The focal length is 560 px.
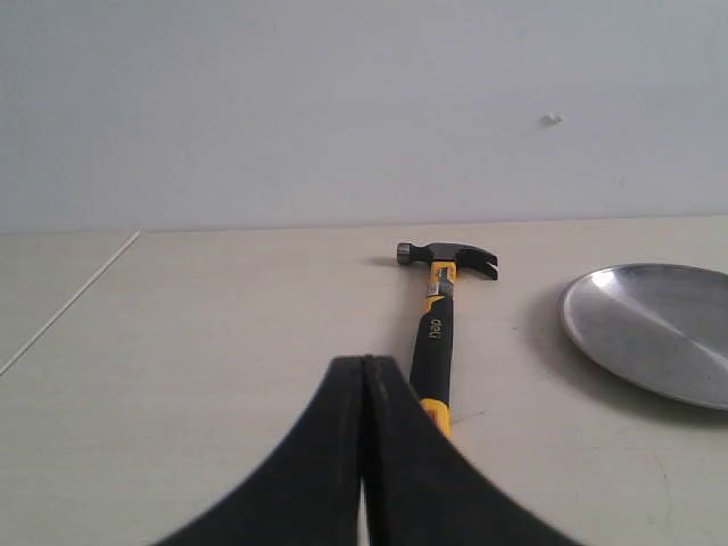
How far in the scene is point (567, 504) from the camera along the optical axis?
32.5cm

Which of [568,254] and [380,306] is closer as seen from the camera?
[380,306]

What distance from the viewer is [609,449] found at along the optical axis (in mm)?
360

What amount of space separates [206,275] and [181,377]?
0.569 feet

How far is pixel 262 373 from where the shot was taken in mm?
449

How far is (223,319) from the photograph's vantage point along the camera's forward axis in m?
0.526

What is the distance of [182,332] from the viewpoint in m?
0.510

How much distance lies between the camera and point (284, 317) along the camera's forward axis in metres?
0.522

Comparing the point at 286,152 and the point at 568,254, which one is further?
the point at 286,152

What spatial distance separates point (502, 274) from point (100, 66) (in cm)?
49.0

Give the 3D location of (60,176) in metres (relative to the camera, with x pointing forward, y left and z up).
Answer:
(0.691, 0.368, 0.087)

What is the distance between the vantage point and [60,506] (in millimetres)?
345

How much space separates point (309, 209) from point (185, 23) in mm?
247

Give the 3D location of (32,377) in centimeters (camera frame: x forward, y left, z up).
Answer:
(46.3, 27.0, -10.6)

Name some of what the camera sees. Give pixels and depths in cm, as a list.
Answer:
- hammer (437, 322): 45.6 cm

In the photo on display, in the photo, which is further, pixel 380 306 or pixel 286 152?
pixel 286 152

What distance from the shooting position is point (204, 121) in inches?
25.53

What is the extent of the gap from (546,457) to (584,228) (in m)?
0.371
